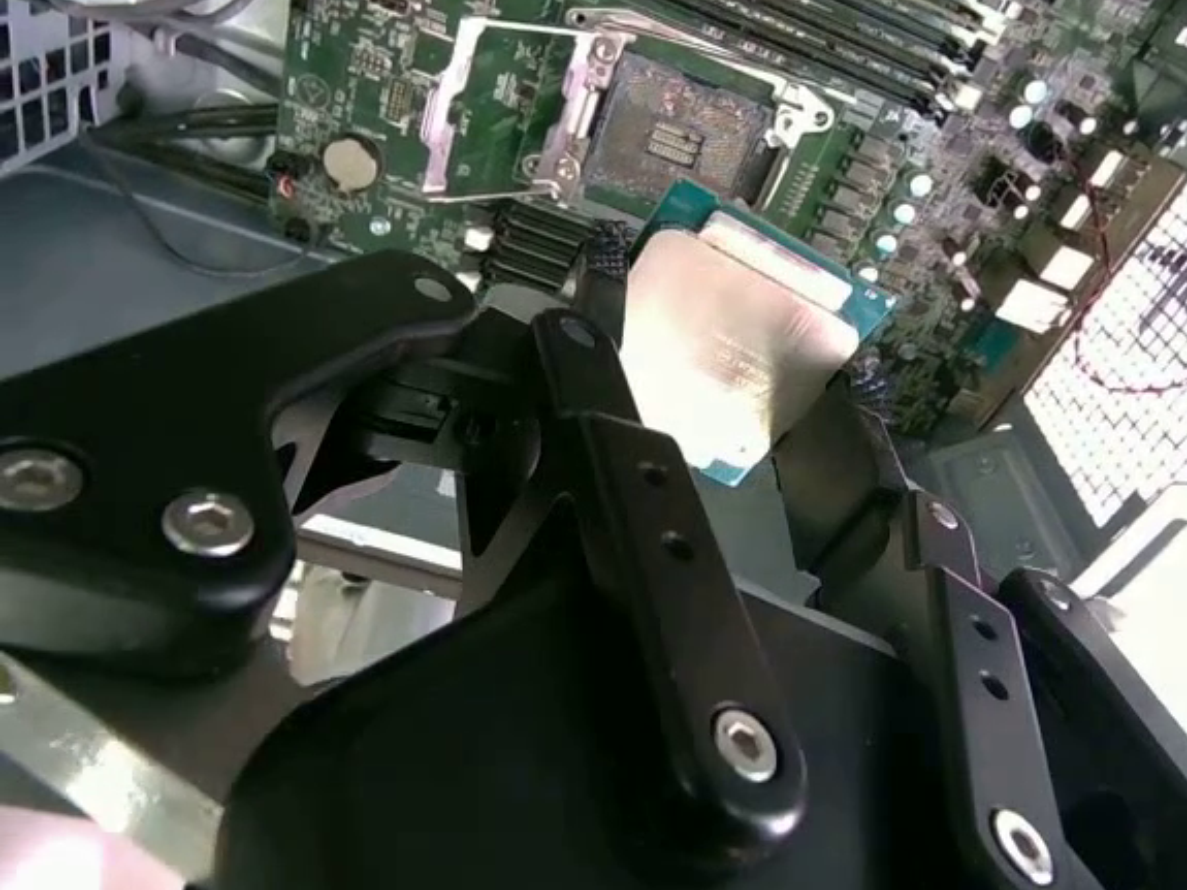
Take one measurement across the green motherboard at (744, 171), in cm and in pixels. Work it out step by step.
Actual span: about 31.7 cm
Edges: (273, 171), (1140, 171)
Apparent span = 1140 - 273 = 867 px
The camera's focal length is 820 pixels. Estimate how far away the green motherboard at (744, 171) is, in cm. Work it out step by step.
Distance from the camera = focal length * actual span / apparent span = 820 * 31.7 / 867 = 30.0 cm
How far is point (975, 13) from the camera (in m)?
0.28
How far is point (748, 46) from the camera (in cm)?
28.6
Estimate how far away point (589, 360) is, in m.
0.10
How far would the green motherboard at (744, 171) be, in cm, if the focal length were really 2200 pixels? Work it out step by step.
Distance from the camera = focal length * actual span / apparent span = 2200 * 31.7 / 867 = 80.4 cm
